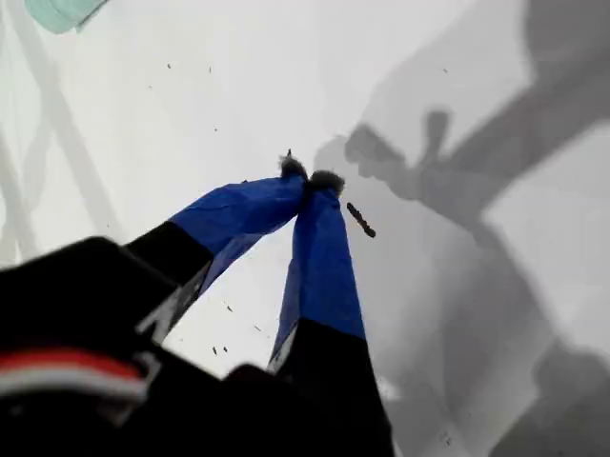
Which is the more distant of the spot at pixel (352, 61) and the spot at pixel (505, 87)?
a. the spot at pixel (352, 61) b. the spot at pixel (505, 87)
a
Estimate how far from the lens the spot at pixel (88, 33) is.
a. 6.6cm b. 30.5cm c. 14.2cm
b
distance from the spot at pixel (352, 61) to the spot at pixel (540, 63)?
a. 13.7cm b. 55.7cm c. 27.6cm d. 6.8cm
d
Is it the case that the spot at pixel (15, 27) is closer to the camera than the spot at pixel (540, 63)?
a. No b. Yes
a
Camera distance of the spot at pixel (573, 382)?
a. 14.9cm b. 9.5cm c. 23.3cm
a
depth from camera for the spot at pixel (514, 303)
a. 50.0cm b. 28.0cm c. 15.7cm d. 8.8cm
c
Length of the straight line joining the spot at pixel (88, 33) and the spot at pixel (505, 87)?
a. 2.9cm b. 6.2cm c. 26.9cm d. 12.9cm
c
